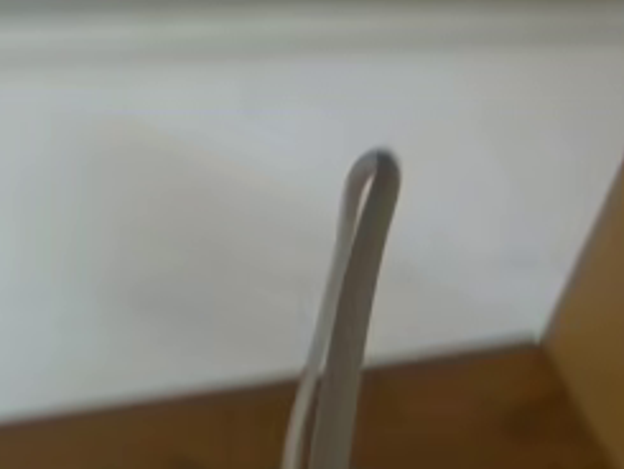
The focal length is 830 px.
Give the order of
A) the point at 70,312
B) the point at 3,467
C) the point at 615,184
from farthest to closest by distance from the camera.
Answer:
the point at 615,184
the point at 3,467
the point at 70,312

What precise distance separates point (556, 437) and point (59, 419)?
463 millimetres

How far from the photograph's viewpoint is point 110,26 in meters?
0.51

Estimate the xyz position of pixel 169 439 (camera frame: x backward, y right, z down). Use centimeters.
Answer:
(-73.3, -12.8, 18.3)

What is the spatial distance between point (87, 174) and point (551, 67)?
0.35 meters

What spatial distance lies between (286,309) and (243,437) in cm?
12.6

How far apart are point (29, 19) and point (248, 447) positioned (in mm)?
418

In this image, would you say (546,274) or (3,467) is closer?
(3,467)

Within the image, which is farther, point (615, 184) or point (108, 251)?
point (615, 184)

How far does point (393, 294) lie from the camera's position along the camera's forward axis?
29.78 inches

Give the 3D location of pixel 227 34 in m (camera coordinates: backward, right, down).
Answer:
(-0.531, -0.054, -0.128)

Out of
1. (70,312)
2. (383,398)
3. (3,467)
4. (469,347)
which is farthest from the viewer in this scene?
(469,347)

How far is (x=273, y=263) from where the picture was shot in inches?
26.84

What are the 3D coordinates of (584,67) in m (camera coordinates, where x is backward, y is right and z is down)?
(-0.638, 0.207, -0.127)

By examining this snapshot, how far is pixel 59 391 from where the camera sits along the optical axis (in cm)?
70.7

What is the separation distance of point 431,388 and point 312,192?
0.906 feet

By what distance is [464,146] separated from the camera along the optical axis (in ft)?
2.15

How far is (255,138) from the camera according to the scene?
0.59 meters

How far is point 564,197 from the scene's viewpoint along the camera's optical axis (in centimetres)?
73.6

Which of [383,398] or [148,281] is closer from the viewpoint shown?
[148,281]

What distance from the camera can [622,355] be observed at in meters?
0.75

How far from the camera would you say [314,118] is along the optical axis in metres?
0.59

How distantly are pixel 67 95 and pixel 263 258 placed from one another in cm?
22.0
